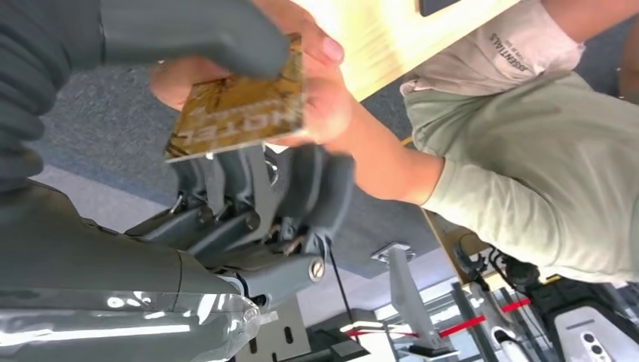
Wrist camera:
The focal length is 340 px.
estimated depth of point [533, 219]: 39.0 centimeters
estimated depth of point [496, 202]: 38.2 centimeters
